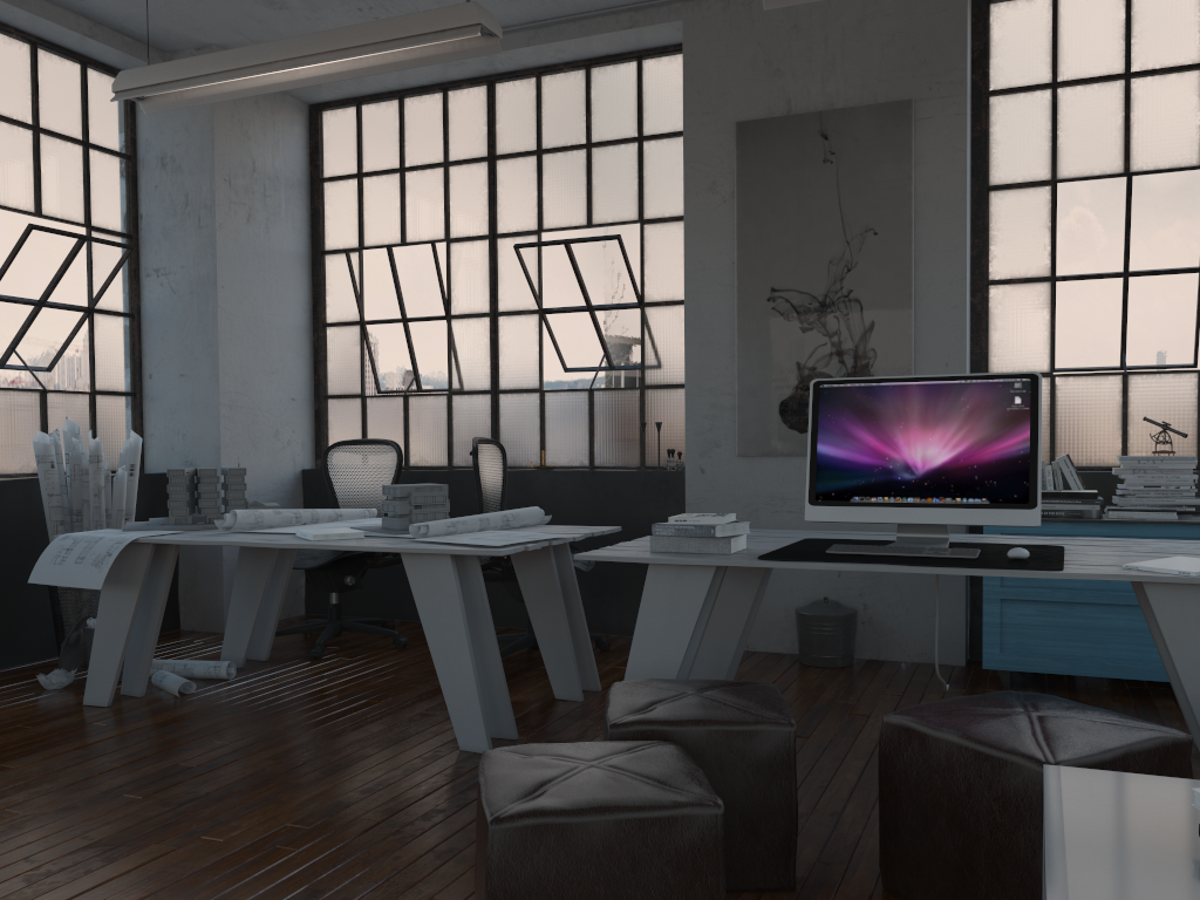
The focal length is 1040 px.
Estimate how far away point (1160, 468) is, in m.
4.458
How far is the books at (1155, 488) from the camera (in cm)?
447.5
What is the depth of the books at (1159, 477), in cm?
448.5
